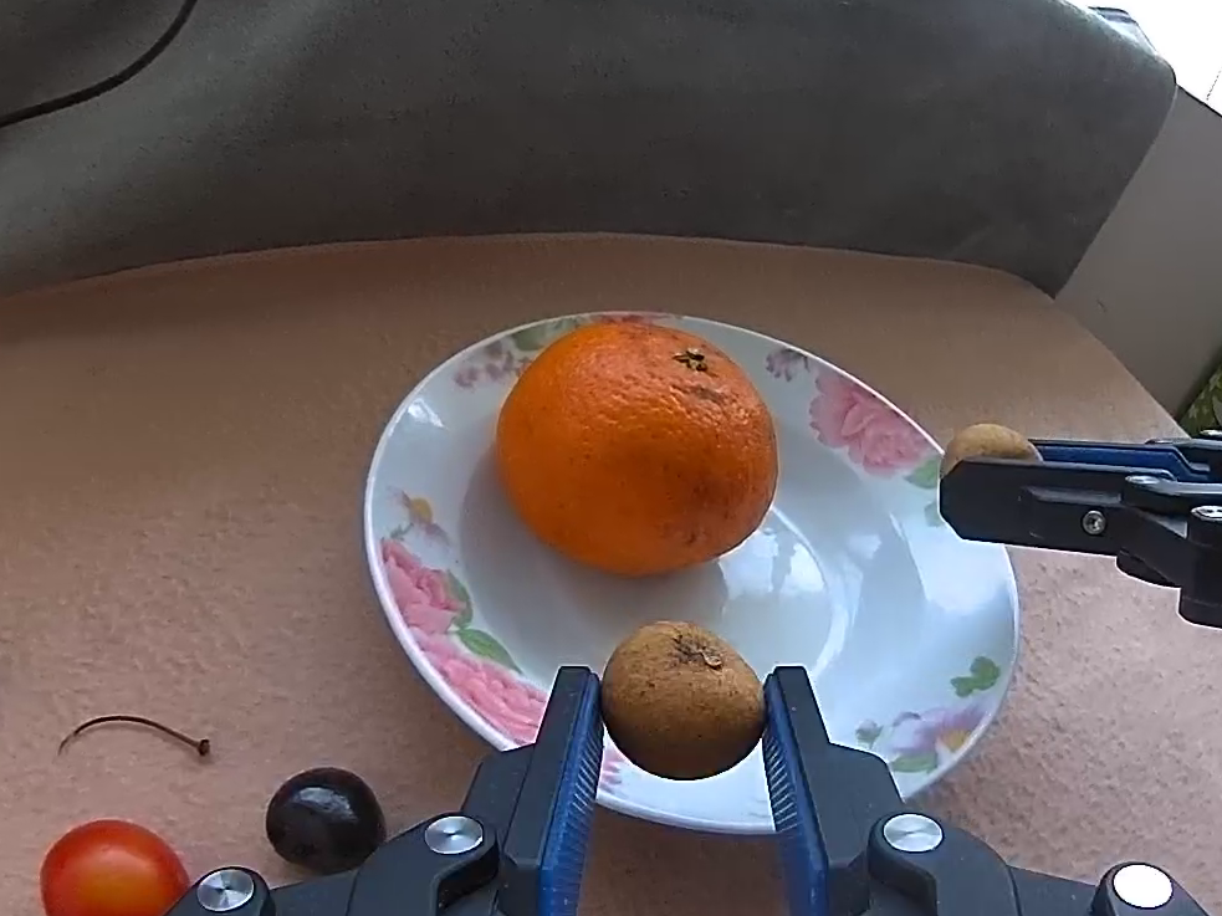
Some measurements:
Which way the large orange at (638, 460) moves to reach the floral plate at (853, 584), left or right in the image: right.
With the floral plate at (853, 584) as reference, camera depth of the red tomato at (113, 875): closer.
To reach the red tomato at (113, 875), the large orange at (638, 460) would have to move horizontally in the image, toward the left.
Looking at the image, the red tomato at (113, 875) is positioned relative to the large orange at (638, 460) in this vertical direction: down.
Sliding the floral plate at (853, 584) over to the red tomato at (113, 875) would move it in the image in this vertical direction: down.
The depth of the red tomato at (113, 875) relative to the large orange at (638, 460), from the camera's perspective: closer.
